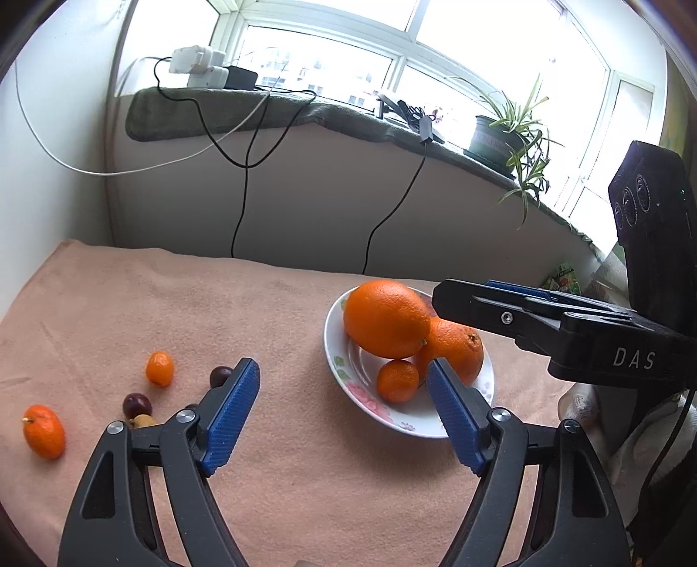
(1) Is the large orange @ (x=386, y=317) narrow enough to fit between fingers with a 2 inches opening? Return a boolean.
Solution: false
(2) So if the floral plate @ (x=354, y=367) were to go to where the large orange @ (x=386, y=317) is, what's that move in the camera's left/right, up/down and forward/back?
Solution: right: 0.9 inches, up: 1.8 inches, back: 0.9 inches
